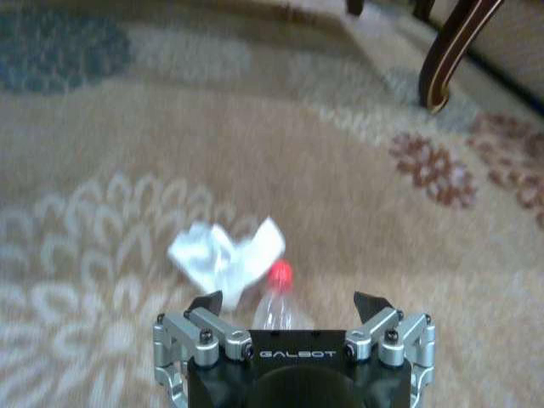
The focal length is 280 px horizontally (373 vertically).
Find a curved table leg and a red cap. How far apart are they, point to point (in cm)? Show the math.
Curved table leg: pixel (431, 97), depth ≈ 80.6 cm
Red cap: pixel (280, 274), depth ≈ 34.3 cm
Offset across the image ≈ 54.7 cm
Depth offset = 80.6 − 34.3 = 46.3 cm
Straight-line distance = √(offset across the image² + depth offset²) = √(54.7² + 46.3²) = 71.7 cm
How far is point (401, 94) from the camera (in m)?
0.859
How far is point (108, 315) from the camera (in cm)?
31.5
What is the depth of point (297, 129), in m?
0.624
